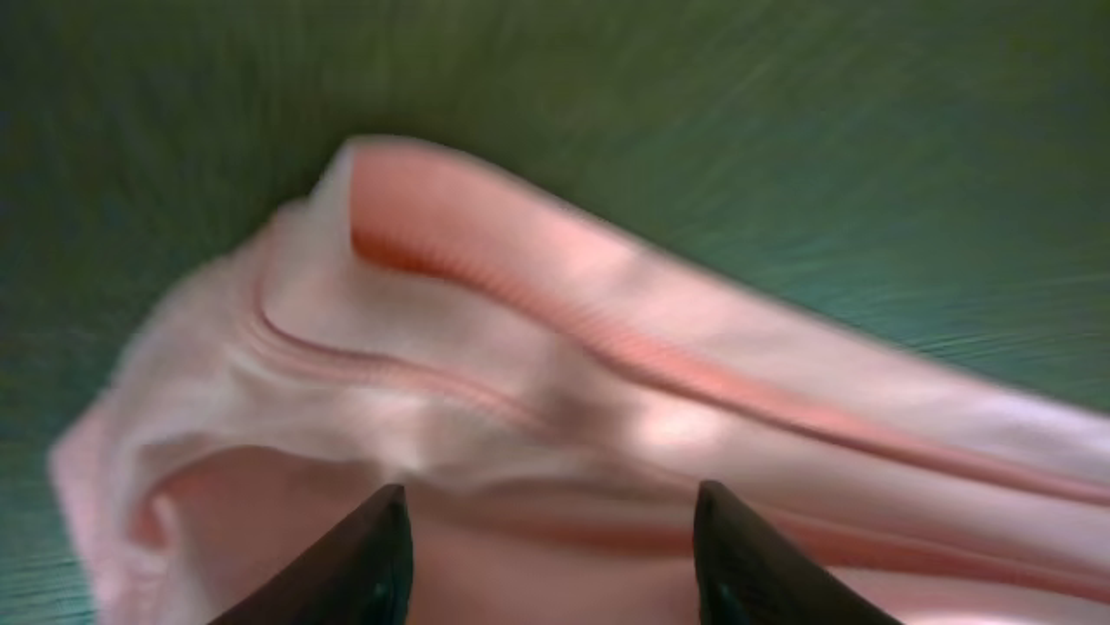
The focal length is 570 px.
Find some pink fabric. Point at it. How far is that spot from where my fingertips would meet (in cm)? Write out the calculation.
Where the fingertips would meet: at (551, 513), depth ≈ 9.5 cm
Pink fabric: at (441, 341), depth ≈ 9.2 cm
Forward = object depth − fingertip depth = 9.2 − 9.5 = -0.3 cm
Right of the fingertips ≈ -1.8 cm
Down from the fingertips ≈ -2.9 cm
Total distance = √(forward² + right² + down²) = √((-0.3)² + (-1.8)² + (-2.9)²) = 3.4 cm
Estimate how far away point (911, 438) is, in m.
0.11
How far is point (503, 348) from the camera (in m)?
0.09
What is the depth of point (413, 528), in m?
0.10
